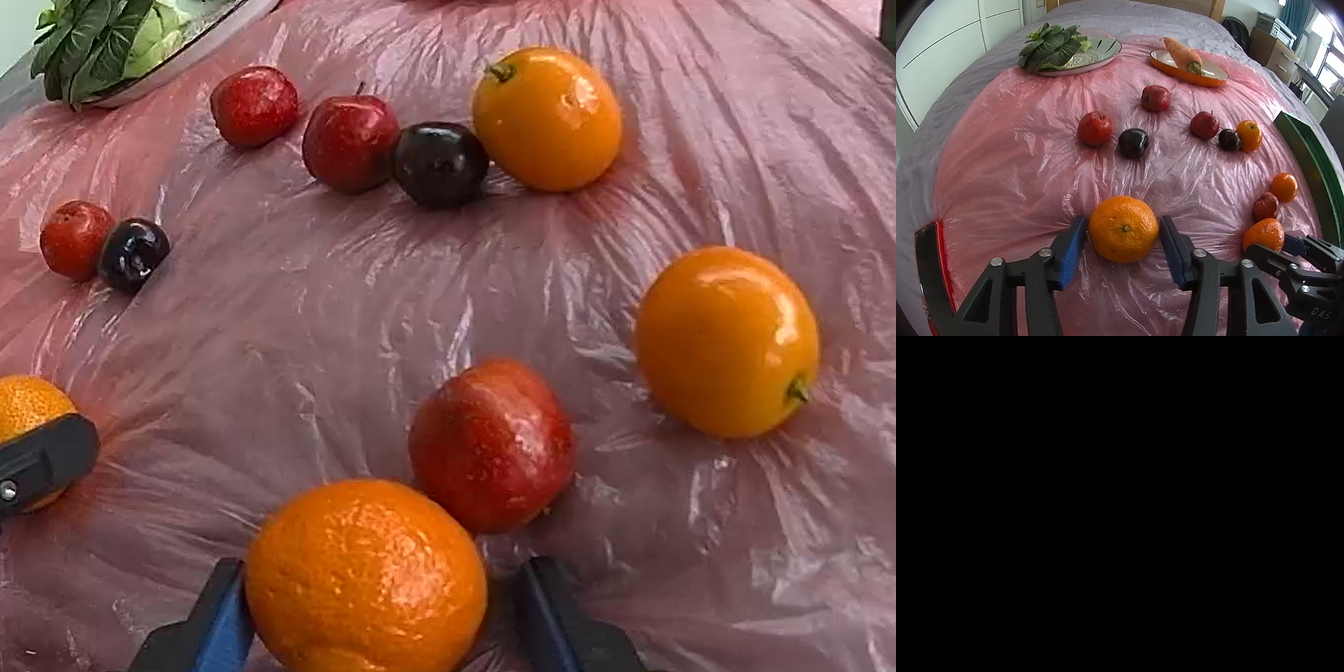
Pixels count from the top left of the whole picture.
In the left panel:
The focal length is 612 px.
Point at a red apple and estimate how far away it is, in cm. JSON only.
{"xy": [490, 444], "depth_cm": 10.7}
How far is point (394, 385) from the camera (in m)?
0.14
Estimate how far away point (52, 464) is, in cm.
15.3
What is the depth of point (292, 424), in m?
0.14
